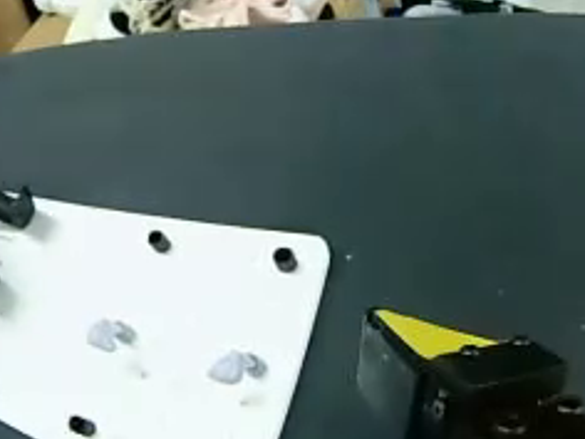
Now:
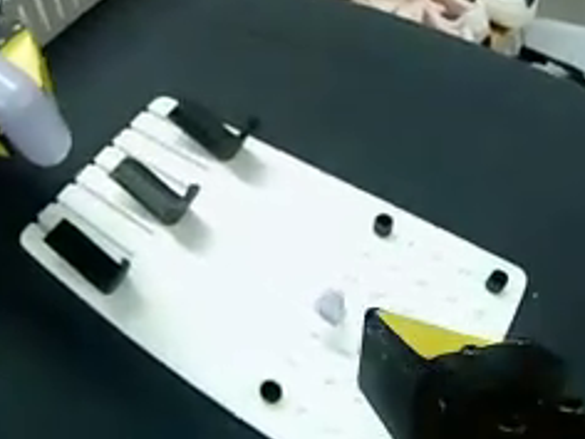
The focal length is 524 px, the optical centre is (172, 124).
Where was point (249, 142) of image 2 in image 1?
[38, 204]
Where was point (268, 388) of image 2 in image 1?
[78, 423]
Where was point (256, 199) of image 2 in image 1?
[52, 253]
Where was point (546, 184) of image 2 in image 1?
[341, 136]
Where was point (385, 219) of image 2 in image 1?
[157, 235]
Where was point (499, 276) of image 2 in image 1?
[284, 253]
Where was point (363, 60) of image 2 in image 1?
[141, 88]
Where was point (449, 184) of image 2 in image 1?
[231, 176]
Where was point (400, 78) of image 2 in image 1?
[176, 90]
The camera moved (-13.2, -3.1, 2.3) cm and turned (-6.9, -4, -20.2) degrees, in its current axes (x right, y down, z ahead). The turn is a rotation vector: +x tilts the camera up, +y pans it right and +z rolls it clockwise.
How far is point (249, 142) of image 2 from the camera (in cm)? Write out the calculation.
Match in image 1: (38, 204)
Lens distortion: small
Corrected for the turn = (38, 204) rotated by (6.9, 4, 20.2) degrees = (68, 97)
Shift in x = 68 − 249 = -181 px
Pixels from centre = 68 − 172 = -104 px
Depth = (focal length × move right − pixels from centre × move ahead) / shift = (524 × (-13.2) − (-104) × 2.3) / (-181) = (-6916.8 − (-239.2)) / (-181) = -6677.6 / (-181) = 36.9 cm
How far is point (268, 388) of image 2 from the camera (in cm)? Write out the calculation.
Match in image 1: (78, 423)
Lens distortion: too large to triangulate
Estimated depth ≈ 24.7 cm
